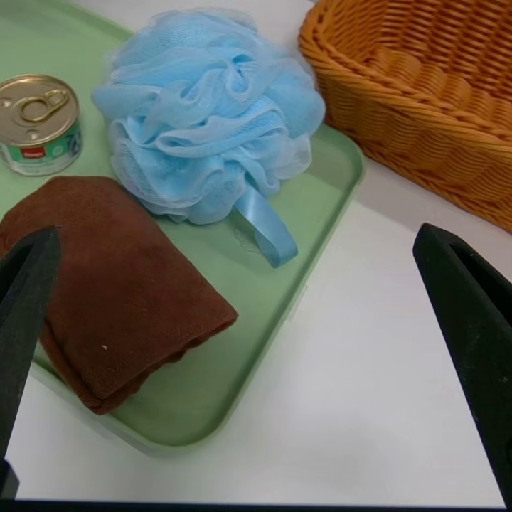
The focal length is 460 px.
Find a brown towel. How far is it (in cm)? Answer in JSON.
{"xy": [136, 308], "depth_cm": 22.6}
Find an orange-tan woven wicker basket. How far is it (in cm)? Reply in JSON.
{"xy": [484, 91], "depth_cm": 39.3}
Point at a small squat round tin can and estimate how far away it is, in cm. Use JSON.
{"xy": [29, 107], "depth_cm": 31.3}
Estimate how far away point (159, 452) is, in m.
0.249
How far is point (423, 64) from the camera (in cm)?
40.8
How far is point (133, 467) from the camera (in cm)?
24.5
